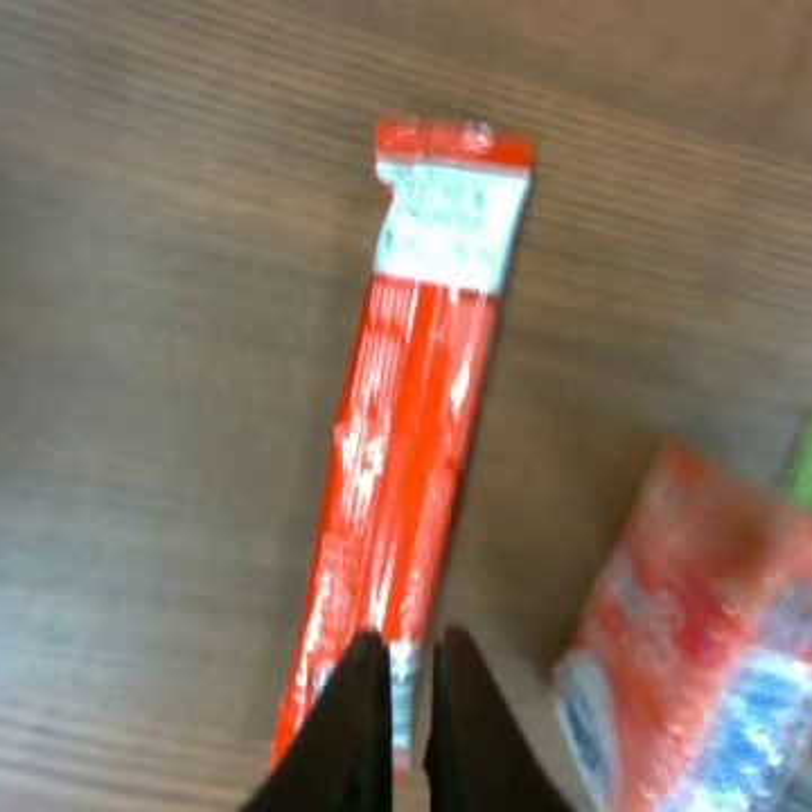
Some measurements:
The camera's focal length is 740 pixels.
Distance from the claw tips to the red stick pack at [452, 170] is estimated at 10 cm.
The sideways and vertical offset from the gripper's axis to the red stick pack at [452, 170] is 1 cm right and 5 cm up.
